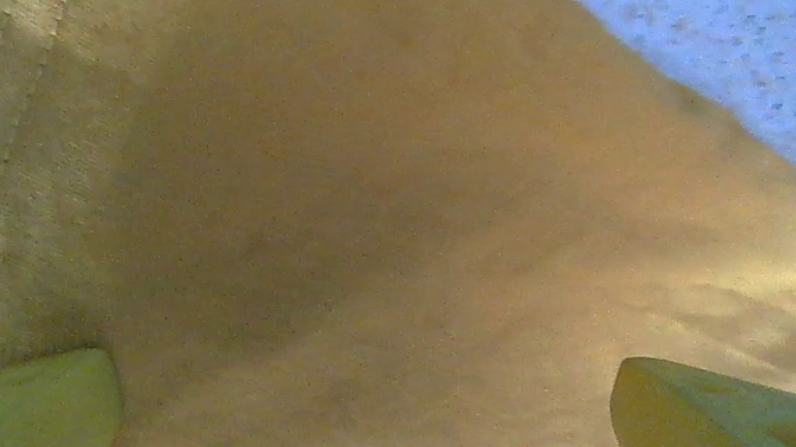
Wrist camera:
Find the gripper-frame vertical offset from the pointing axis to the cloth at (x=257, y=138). 3.6cm up
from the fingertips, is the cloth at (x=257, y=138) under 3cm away no
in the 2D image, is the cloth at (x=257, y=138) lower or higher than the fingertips higher
